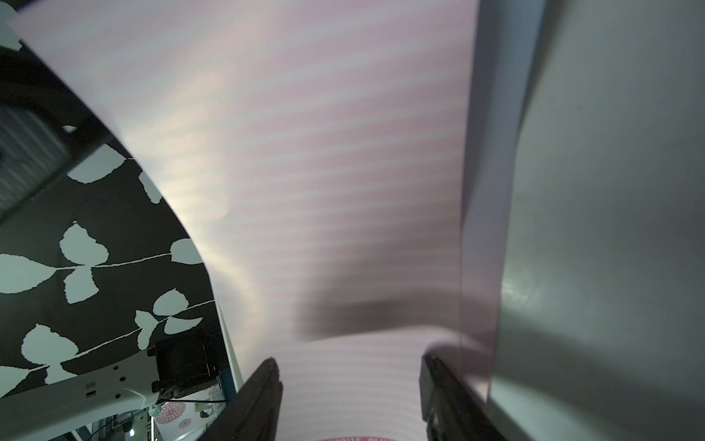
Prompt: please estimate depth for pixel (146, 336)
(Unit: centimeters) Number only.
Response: 64.8

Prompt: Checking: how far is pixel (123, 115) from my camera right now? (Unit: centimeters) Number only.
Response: 6.3

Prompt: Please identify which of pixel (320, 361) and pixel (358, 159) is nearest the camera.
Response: pixel (358, 159)

